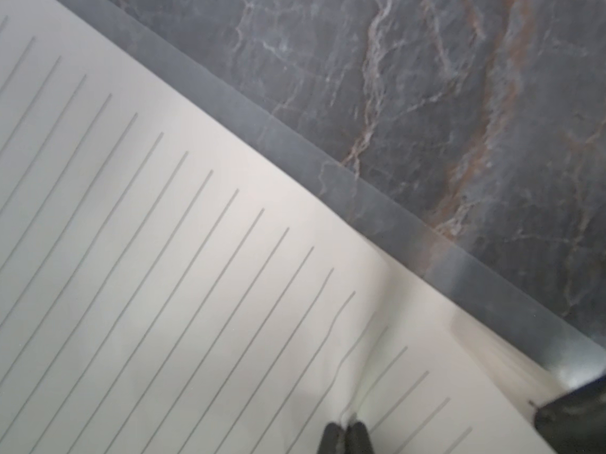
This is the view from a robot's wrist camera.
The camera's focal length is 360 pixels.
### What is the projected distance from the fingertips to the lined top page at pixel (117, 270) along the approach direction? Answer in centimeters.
Around 2.1cm to go.

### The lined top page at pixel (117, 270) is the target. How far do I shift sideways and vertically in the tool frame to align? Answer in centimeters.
It's 6.3cm to the left and 3.5cm up in the gripper's frame.

